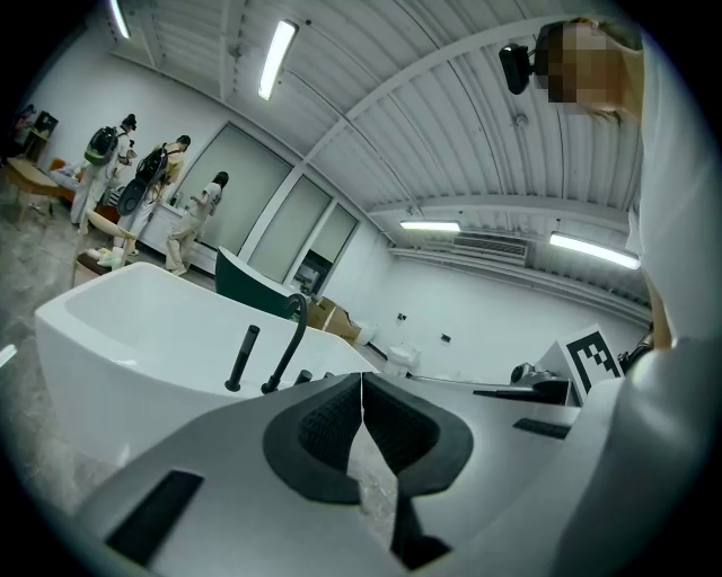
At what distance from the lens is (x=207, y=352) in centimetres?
76.7

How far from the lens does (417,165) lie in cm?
201.4

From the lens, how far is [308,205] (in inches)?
128.36

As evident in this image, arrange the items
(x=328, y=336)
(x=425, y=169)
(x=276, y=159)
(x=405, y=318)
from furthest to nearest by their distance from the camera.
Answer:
(x=405, y=318) > (x=276, y=159) > (x=425, y=169) > (x=328, y=336)

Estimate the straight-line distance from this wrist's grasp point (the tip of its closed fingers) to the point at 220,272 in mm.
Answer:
2172

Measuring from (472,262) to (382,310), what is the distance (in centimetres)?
243.3

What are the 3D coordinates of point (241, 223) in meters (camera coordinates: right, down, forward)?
(-2.206, -1.226, 2.651)

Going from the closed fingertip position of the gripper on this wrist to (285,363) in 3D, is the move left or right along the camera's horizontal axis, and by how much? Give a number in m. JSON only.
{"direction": "left", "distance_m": 0.219}

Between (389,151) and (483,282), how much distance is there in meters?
2.912

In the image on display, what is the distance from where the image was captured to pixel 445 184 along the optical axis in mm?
2087

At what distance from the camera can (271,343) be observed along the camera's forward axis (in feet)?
3.466

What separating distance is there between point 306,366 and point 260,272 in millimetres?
2603

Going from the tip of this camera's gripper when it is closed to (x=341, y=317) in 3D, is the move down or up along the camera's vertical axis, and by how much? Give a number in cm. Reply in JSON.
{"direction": "down", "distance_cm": 41.6}

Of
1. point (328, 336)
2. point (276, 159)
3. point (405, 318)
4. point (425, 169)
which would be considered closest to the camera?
point (328, 336)

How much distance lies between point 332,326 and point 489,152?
10.479 feet

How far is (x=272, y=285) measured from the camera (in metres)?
2.196

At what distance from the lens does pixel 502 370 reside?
223.5 cm

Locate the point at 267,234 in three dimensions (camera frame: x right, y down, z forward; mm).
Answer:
(-1804, -1062, 2960)

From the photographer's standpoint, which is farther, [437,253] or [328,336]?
[437,253]

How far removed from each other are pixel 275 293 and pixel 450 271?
3484mm

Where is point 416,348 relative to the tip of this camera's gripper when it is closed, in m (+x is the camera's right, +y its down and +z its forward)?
(1.080, 1.111, 3.057)

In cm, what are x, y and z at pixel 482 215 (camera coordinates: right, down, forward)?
(186.9, -115.2, 219.5)

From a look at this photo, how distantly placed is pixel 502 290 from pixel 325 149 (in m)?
4.164

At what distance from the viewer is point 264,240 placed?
116.32 inches

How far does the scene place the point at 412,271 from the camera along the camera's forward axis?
4264mm

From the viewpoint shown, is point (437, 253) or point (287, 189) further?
point (437, 253)

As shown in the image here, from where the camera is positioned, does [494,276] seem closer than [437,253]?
Yes
